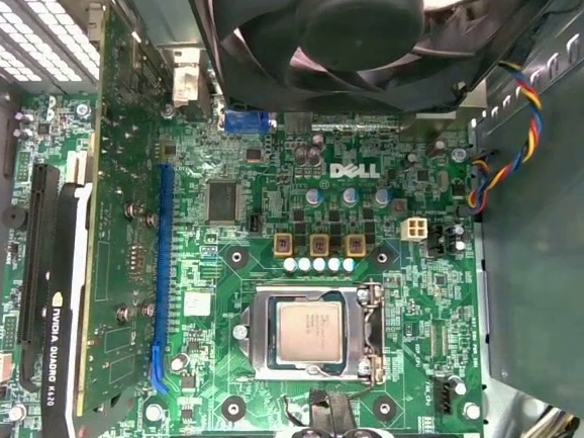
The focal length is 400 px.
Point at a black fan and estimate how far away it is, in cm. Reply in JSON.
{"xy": [328, 51], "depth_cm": 12.2}
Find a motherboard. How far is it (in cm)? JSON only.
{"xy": [271, 270], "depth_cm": 20.6}
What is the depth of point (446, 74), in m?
0.146
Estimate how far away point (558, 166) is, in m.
0.157
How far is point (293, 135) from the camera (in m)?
0.214
